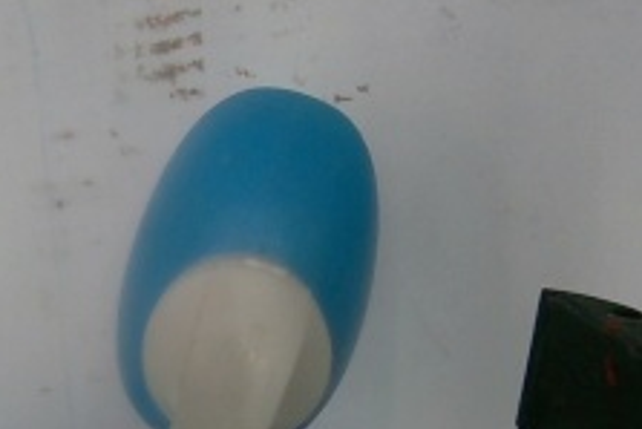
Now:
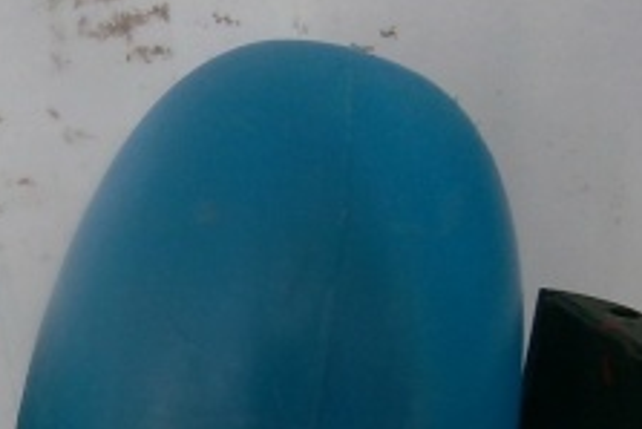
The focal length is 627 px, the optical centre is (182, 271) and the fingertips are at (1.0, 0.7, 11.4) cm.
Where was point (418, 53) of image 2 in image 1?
[383, 104]
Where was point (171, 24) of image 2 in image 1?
[204, 73]
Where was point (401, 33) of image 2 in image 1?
[372, 89]
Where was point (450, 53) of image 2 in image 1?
[407, 105]
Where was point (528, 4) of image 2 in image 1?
[464, 72]
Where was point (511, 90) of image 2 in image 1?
[451, 135]
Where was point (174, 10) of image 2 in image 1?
[207, 63]
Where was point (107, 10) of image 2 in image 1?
[159, 61]
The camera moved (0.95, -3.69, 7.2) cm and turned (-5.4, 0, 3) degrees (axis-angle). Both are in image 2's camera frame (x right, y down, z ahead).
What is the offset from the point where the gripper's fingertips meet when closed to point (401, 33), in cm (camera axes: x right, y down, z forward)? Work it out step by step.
In image 1: (372, 89)
Lens distortion: small
Without the rotation = (372, 89) rotated by (5.4, 0, -3) degrees = (367, 13)
Shift in x = 367 − 401 = -34 px
Pixels from centre = 367 − 182 = 185 px
Depth = (focal length × move right − pixels from centre × move ahead) ÷ shift = (627 × 0.95 − 185 × 7.2) ÷ (-34) = (595.65 − 1332) ÷ (-34) = -736.35 ÷ (-34) = 21.7 cm
Right of the camera = (x − centre x) × depth ÷ focal length = (401 − 182) × 21.7 ÷ 627 = 7.6 cm
Down from the camera = (y − centre y) × depth ÷ focal length = (33 − 271) × 21.7 ÷ 627 = -8.2 cm
Offset = (right, down, depth) − fingertips = (7.6, -8.2, 21.7) − (1.0, 0.7, 11.4) = (6.6, -8.9, 10.3) cm
Between the fingers? no
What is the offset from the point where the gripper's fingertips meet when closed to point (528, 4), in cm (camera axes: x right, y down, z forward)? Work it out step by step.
In image 1: (464, 72)
Lens distortion: small
Without the rotation = (464, 72) rotated by (5.4, 0, -3) degrees = (462, -11)
Shift in x = 462 − 528 = -66 px
Pixels from centre = 462 − 182 = 280 px
Depth = (focal length × move right − pixels from centre × move ahead) ÷ shift = (627 × 0.95 − 280 × 7.2) ÷ (-66) = (595.65 − 2016) ÷ (-66) = -1420.35 ÷ (-66) = 21.5 cm
Right of the camera ≈ 12.0 cm
Down from the camera ≈ -9.3 cm
Offset = (right, down, depth) − fingertips = (12.0, -9.3, 21.5) − (1.0, 0.7, 11.4) = (11.0, -10.0, 10.1) cm
Between the fingers? no
